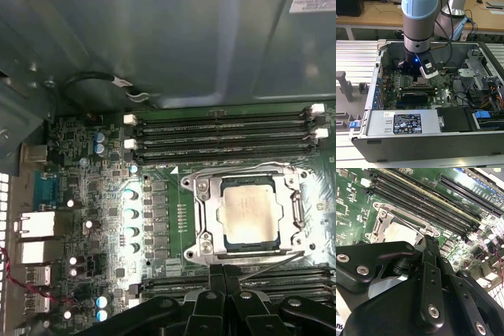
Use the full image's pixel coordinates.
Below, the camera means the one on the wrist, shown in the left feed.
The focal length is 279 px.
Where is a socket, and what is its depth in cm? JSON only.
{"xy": [249, 169], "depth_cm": 22.2}
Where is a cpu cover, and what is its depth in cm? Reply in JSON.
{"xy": [201, 211], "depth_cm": 21.4}
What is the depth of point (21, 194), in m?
0.194
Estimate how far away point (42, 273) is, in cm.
19.5
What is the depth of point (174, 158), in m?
0.225
